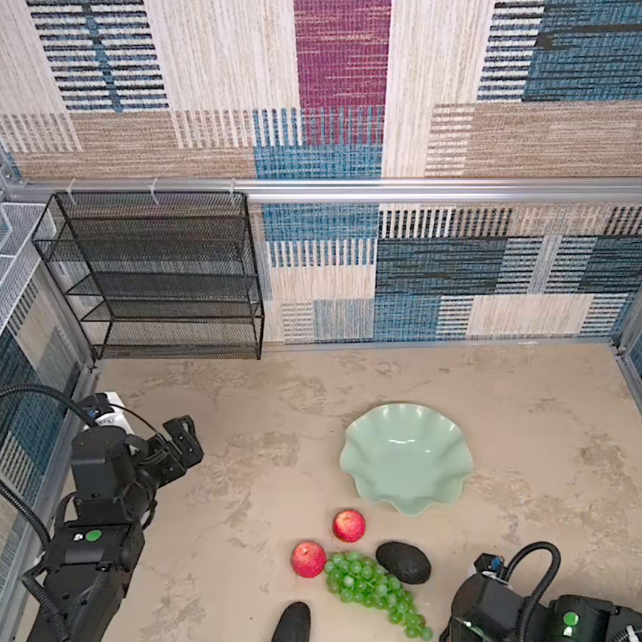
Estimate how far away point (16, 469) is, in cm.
100.2
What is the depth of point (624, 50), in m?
0.818
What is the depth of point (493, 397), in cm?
115.1
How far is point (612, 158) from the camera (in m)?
0.951
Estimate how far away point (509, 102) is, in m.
0.873
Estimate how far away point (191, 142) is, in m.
0.910
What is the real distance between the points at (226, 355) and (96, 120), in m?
0.506
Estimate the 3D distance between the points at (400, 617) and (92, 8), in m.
0.965
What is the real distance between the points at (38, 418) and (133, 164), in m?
0.509
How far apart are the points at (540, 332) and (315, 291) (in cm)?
51.7
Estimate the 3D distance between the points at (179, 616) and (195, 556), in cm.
10.0
